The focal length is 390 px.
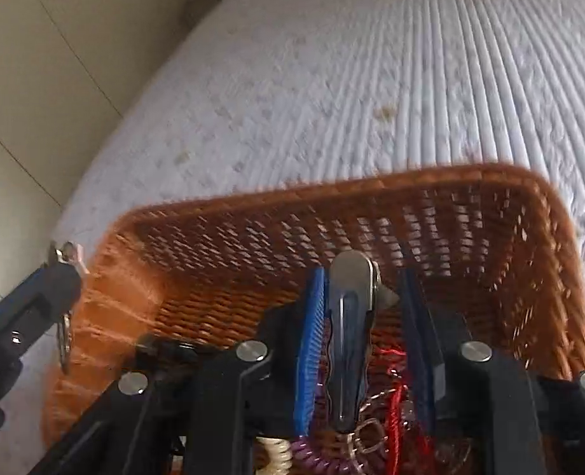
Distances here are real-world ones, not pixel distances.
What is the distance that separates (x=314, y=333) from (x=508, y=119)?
0.24 meters

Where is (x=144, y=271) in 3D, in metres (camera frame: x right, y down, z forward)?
(-0.112, 0.028, 0.281)

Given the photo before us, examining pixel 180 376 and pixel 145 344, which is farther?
pixel 145 344

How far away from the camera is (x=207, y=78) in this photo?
1.689 feet

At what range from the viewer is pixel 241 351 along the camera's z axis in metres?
0.09

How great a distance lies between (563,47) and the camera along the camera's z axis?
0.26 m

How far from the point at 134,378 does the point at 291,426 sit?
36 mm

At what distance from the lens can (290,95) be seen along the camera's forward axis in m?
0.39

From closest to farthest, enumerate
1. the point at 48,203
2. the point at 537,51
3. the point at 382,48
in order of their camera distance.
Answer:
the point at 537,51
the point at 382,48
the point at 48,203

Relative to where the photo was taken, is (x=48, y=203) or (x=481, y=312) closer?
(x=481, y=312)

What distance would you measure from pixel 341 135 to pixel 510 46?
0.18 meters

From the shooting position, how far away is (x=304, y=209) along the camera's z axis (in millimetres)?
199

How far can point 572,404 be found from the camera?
0.06 metres

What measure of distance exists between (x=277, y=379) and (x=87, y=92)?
1380 mm

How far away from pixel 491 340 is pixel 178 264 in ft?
0.68

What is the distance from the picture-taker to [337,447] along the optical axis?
16.0 cm

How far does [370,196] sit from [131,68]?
143.8 cm

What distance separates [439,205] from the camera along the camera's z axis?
0.557 feet

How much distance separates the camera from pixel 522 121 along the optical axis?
0.24 m

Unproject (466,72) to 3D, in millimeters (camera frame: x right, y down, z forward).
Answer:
(150, -144, 296)

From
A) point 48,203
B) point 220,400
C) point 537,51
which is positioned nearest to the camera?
point 220,400

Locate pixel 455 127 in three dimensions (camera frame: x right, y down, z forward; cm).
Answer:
(12.1, -8.1, 26.6)

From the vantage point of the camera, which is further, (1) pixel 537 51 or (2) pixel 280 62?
(2) pixel 280 62
